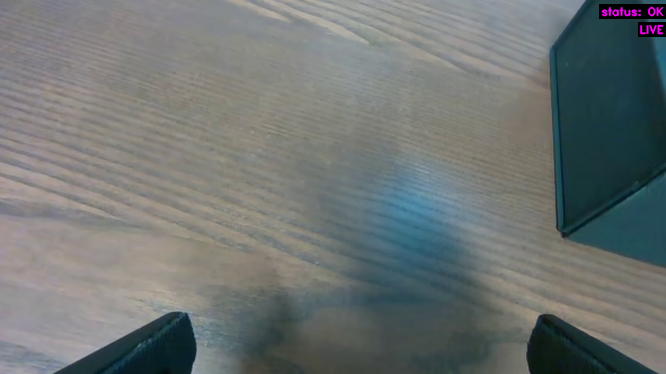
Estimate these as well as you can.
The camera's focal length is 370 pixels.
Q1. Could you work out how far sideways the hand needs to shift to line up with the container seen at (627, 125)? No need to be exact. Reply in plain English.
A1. In the left-right direction, the container seen at (627, 125) is displaced from the claw by 14 cm to the right.

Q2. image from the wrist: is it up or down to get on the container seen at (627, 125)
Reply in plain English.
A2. For pointing at the container seen at (627, 125), the required shift in the wrist image is up.

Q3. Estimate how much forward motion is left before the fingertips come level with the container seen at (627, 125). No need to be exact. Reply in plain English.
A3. Depth-wise, along the approach, the container seen at (627, 125) lies in front of the fingers by 12 cm.

